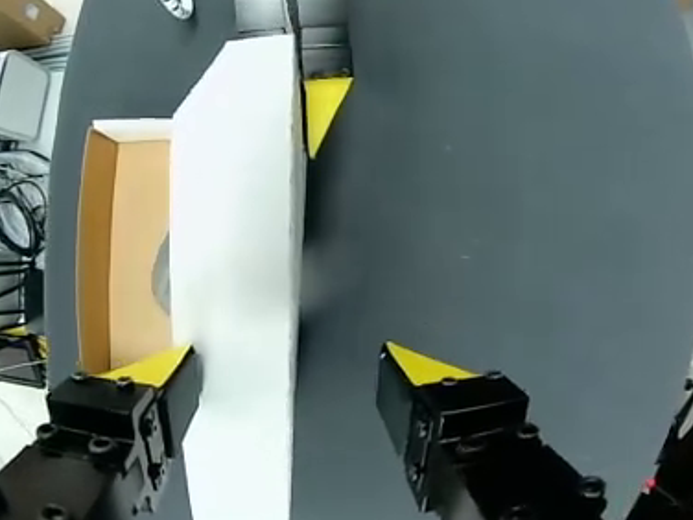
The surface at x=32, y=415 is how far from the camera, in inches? 38.7 in.
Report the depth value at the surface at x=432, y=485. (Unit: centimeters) 7.7 cm.
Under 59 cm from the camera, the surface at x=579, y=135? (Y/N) Y.
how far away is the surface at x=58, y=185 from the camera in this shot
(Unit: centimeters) 24.4 cm.
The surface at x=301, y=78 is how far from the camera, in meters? 0.144 m.
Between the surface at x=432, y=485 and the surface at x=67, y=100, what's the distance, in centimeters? 34.5 cm.
